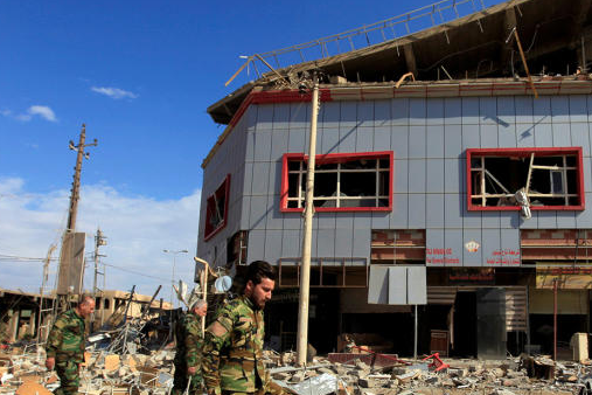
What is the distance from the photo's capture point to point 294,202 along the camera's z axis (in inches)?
666

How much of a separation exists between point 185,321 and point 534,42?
18869mm

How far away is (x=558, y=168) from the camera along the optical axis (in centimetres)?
1470

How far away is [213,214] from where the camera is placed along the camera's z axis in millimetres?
21548

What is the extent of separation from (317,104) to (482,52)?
957 cm

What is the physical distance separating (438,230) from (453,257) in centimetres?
98

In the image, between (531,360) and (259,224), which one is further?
(259,224)

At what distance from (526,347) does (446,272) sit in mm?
3372

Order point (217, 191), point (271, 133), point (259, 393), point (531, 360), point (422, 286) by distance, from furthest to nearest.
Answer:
point (217, 191) → point (271, 133) → point (422, 286) → point (531, 360) → point (259, 393)

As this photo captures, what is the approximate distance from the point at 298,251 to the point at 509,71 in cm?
1184

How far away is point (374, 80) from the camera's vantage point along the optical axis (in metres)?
20.6

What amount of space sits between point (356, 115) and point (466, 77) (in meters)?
5.86

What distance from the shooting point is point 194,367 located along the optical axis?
22.3 ft

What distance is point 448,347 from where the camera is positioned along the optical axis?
14.6 m

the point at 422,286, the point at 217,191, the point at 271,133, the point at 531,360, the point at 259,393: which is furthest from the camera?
the point at 217,191

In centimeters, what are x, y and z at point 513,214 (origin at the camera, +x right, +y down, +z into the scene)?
(674, 49, 1465)

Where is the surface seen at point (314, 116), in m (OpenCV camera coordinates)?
(0.60, -2.17, 14.08)

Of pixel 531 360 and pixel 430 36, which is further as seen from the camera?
pixel 430 36

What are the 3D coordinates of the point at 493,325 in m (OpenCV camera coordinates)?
(5.98, 3.85, 14.08)

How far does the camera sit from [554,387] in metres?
8.72

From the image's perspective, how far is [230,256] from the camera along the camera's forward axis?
58.8 feet

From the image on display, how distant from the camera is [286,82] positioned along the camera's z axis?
17.6 metres

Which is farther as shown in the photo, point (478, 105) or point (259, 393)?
point (478, 105)
